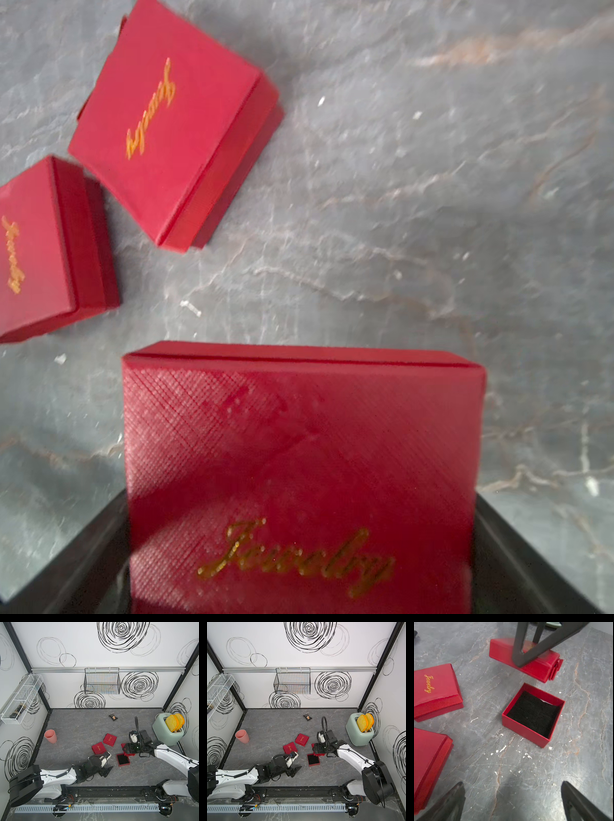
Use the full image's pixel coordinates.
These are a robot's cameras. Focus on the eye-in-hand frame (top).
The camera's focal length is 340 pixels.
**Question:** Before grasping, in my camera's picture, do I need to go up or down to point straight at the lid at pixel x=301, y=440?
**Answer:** Up

